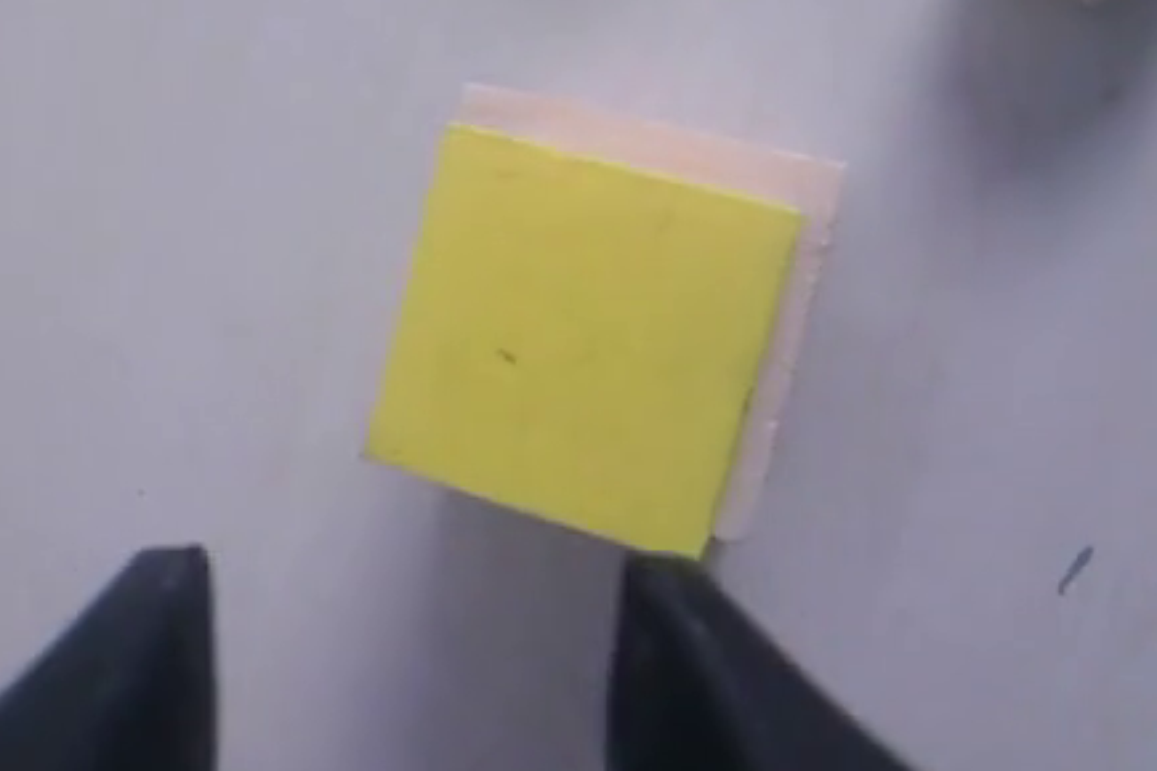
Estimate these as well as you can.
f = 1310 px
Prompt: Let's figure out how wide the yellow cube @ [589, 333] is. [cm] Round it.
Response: Approximately 6 centimeters.

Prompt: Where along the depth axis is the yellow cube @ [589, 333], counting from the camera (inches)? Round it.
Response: 8 inches or so.

